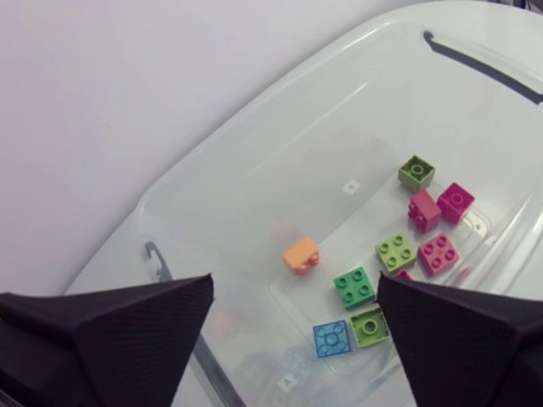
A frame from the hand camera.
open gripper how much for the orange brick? 3.5 cm
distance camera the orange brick 27.9 cm
